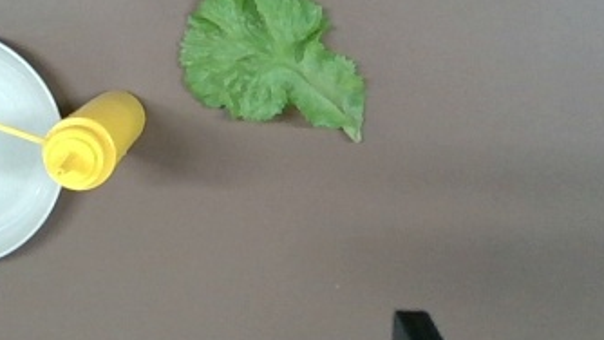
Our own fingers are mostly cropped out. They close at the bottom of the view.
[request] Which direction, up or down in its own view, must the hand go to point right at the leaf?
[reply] For the jaws to point directly at the leaf, the camera frame direction is up.
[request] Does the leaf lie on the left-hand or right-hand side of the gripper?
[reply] Measured against the claw, the leaf lies right.
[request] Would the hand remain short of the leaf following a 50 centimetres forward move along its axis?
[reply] No.
